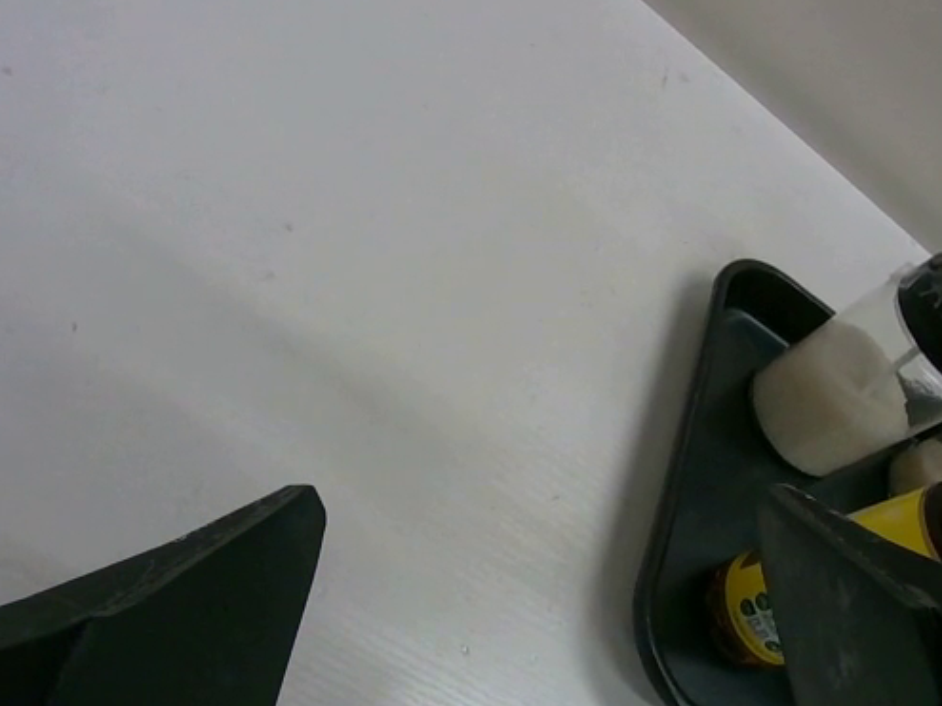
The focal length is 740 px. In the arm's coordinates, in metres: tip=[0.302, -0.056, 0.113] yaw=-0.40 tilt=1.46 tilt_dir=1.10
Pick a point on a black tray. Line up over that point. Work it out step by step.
Black tray: pixel (722, 465)
Where the gripper would land: (365, 628)
Offset right in the image ≈ 0.150 m
Offset up in the image ≈ 0.094 m
Image right, in the arm's axes = (cos(yaw), sin(yaw)) = (cos(-0.40), sin(-0.40)) = (0.921, -0.389)
Image up, in the arm's axes = (-sin(yaw), cos(yaw)) = (0.389, 0.921)
Move = offset right * image right + offset up * image up = 0.150 * (0.921, -0.389) + 0.094 * (0.389, 0.921) = (0.175, 0.028) m
Target = tip + move = (0.302, -0.056) + (0.175, 0.028) = (0.477, -0.028) m
Distance to move = sqrt(0.175^2 + 0.028^2) = 0.177 m
Already lined up (within 0.02 m)? 0.177 >= 0.02, so no
